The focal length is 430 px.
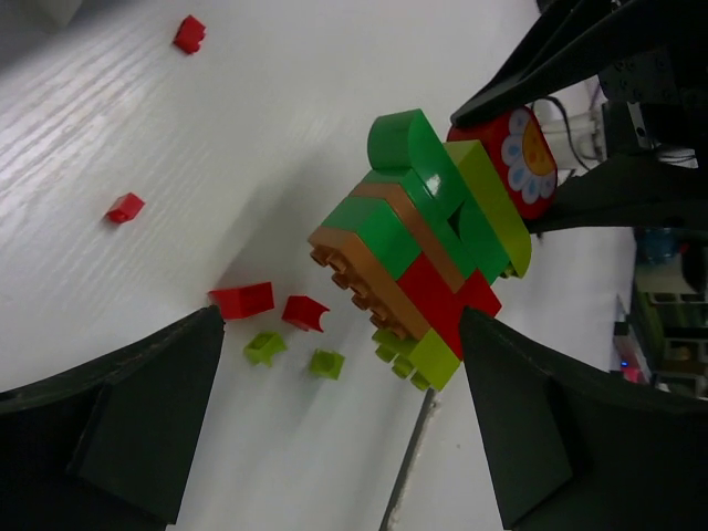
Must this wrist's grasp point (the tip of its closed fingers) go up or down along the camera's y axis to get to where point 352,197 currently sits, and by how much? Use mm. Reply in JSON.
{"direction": "up", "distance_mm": 49}

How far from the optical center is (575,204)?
0.741 ft

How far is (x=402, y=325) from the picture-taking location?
0.200m

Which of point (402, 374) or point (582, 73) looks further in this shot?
point (402, 374)

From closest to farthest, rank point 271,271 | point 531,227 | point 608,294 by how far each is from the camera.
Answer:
1. point 531,227
2. point 271,271
3. point 608,294

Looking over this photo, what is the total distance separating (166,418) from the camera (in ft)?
0.355

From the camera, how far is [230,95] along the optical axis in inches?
9.71

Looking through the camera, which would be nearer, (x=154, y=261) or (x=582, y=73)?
(x=582, y=73)

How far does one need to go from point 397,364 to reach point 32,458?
0.161 m

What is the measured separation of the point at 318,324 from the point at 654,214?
0.185 m

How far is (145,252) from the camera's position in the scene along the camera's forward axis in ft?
0.680

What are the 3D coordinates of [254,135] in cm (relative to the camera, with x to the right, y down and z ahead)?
(-6.1, -7.8, 25.7)

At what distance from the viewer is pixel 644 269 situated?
4803mm

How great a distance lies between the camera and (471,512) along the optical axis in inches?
16.06

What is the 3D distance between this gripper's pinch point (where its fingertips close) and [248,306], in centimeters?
9.5

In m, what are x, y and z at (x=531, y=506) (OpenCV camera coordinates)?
(0.037, 0.051, 0.091)

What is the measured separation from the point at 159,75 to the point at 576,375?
22.7 centimetres

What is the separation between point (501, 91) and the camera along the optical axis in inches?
7.96

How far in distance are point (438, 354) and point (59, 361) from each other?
0.547ft

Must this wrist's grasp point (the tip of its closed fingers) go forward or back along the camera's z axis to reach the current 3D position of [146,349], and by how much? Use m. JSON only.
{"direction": "back", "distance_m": 0.044}

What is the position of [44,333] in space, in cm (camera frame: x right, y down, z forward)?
(-12.8, 2.8, 17.6)

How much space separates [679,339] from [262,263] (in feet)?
20.184

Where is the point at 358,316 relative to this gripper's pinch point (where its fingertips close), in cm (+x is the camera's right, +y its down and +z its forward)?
(0.7, 1.8, 16.7)

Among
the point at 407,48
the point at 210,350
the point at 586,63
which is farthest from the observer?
the point at 407,48

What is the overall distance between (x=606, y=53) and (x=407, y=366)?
0.509 feet

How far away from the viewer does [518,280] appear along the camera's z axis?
0.519 m

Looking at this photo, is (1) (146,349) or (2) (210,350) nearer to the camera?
(1) (146,349)
